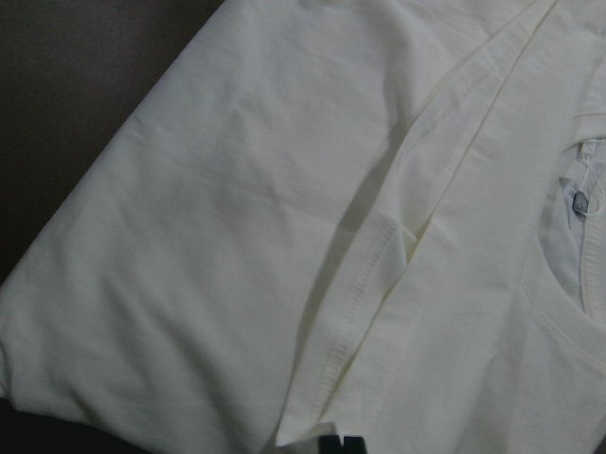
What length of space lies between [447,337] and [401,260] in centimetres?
4.5

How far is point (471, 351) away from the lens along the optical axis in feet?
0.723

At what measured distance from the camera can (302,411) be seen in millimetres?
197

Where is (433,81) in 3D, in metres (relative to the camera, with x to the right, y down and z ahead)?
(0.091, -0.102, 0.310)

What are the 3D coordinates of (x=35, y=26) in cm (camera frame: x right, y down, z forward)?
(-19.5, -14.5, 31.6)

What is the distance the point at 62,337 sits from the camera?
0.681ft

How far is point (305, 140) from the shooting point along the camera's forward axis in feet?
0.927

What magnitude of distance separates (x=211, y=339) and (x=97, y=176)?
0.115 meters

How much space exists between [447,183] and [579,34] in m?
0.210

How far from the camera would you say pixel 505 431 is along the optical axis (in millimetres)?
214

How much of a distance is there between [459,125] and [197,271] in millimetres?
195

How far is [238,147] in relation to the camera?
0.898ft

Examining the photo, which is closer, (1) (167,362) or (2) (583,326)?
(1) (167,362)

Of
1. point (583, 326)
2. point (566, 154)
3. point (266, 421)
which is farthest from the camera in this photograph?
point (566, 154)

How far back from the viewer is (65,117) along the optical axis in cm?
28.3

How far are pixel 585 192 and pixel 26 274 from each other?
331 mm

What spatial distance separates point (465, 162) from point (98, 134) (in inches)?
9.26

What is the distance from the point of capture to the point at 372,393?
202 millimetres

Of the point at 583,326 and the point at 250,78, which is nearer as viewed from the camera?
the point at 583,326

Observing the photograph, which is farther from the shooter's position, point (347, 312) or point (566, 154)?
point (566, 154)

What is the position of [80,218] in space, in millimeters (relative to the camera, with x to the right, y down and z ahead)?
(-120, -4, 234)

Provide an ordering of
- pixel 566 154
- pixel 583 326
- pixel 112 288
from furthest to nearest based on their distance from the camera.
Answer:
pixel 566 154, pixel 583 326, pixel 112 288

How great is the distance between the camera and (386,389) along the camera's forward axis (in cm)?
20.4
